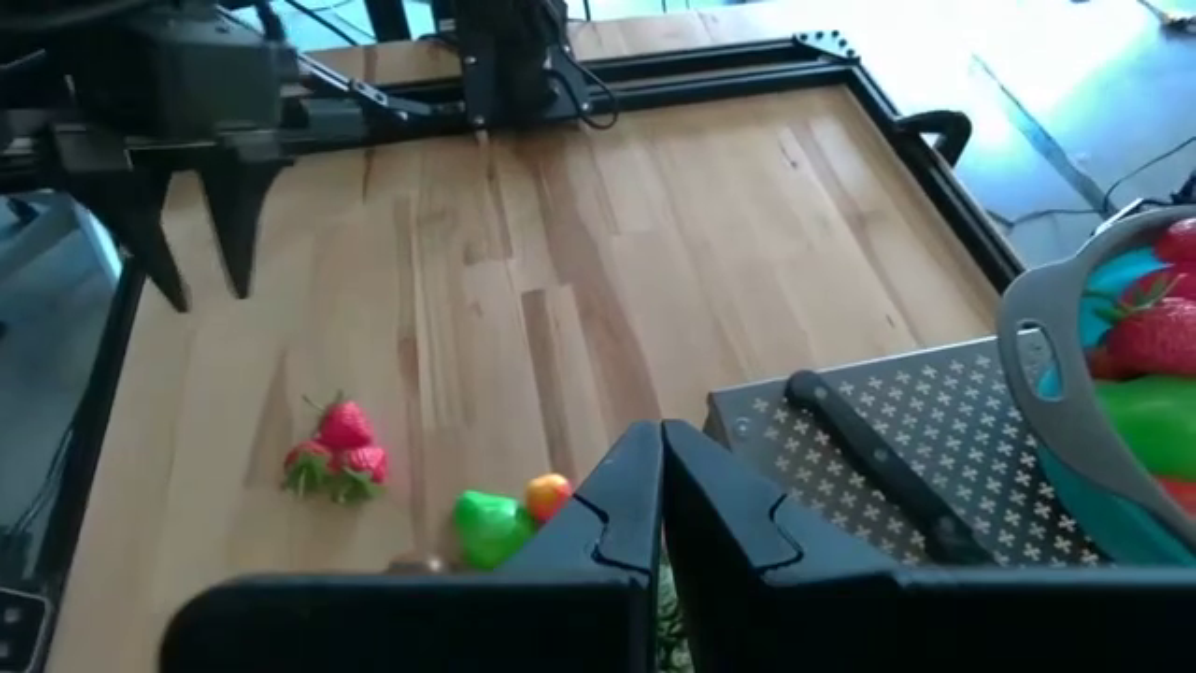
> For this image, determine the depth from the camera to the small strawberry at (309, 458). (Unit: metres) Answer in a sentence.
The small strawberry at (309, 458) lies at roughly 0.401 m from the camera.
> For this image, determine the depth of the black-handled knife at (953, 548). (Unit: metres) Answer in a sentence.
The black-handled knife at (953, 548) lies at roughly 0.262 m from the camera.
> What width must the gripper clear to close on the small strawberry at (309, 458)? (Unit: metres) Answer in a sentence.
The real width of the small strawberry at (309, 458) is roughly 0.030 m.
